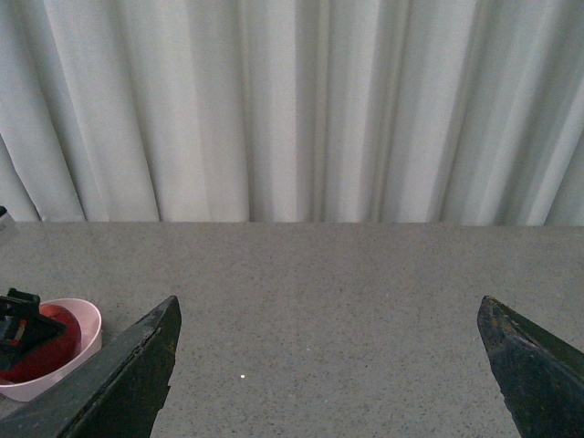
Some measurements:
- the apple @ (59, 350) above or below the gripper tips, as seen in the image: Below.
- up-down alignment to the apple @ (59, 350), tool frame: Down by 23.5 cm.
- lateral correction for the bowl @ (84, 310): Left.
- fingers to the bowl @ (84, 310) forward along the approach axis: 25.3 cm.
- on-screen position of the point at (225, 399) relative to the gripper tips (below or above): Below.
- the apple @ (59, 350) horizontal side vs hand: Left.
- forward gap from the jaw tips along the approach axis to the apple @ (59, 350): 18.3 cm.
